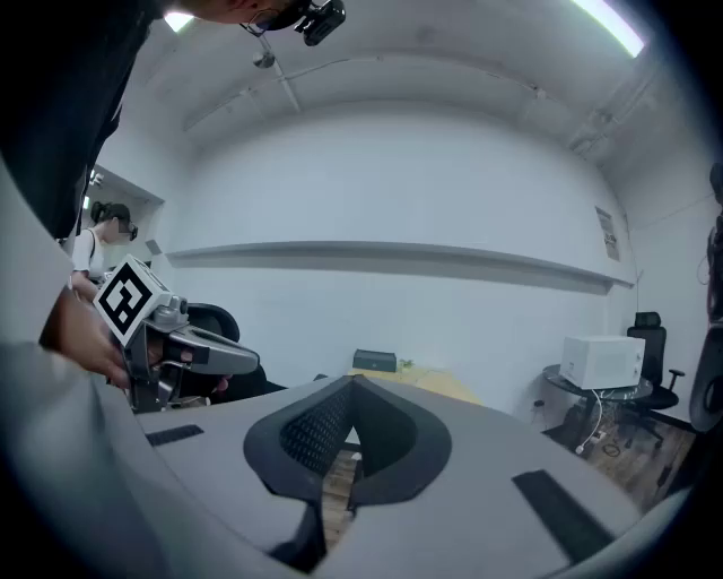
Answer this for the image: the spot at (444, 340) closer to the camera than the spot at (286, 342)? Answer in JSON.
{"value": true}
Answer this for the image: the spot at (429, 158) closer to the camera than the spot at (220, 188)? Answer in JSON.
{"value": true}
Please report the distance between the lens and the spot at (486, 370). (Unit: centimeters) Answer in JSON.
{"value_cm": 92.6}
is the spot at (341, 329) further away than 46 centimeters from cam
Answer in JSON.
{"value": true}
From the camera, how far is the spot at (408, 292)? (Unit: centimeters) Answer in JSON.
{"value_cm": 107.2}
